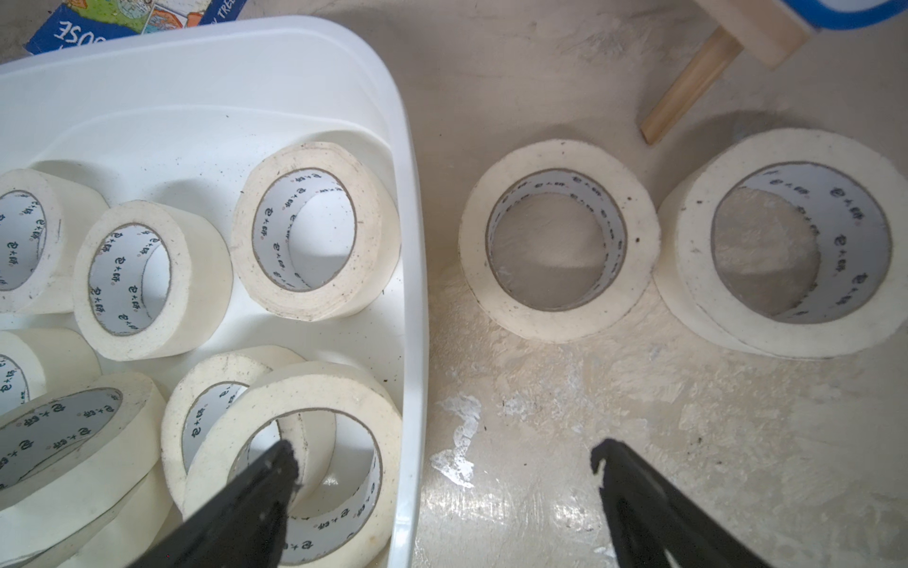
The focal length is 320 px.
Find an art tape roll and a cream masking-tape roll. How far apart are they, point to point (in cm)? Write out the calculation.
Art tape roll: at (805, 152), depth ≈ 17.1 cm
Cream masking-tape roll: at (140, 229), depth ≈ 25.7 cm
Offset in the image plane ≈ 44.3 cm
Depth offset = 25.7 - 17.1 = 8.6 cm
Distance = √(offset in the image plane² + depth offset²) = √(44.3² + 8.6²) = 45.1 cm
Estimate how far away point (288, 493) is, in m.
0.093
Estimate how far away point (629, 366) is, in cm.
21.2
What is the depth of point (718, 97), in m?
0.214
